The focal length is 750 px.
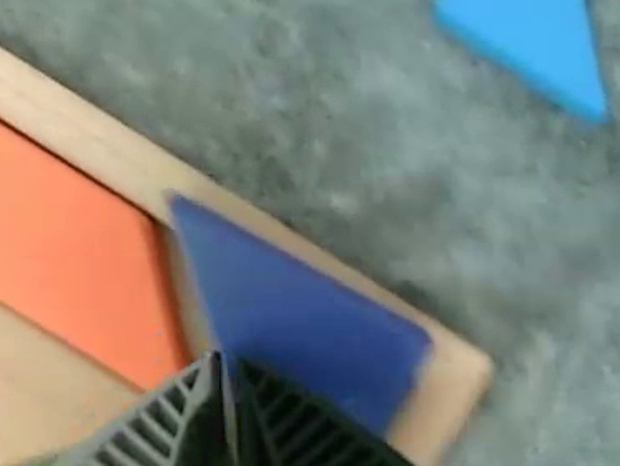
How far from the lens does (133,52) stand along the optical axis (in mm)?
129

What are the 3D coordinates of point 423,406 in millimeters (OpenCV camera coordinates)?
(18, 28, 120)

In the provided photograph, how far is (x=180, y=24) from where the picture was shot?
12.9cm

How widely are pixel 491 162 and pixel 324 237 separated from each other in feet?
0.097

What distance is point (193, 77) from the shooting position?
129mm

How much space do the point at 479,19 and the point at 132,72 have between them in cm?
5.7

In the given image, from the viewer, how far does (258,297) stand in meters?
0.119

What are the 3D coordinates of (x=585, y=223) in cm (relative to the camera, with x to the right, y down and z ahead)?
(4.4, -0.1, 12.2)

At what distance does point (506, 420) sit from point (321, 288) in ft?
0.124

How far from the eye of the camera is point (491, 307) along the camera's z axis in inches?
4.83

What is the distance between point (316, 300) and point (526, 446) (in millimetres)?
43

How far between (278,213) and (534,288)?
4.4cm

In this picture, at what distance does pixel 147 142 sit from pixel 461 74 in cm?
5.3

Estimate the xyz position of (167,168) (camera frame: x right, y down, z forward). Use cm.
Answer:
(-2.3, -1.0, 12.0)

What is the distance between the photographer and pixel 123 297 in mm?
121

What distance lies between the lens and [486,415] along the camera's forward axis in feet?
0.406

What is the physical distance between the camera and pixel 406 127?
12.6cm

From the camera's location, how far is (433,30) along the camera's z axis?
5.05 inches
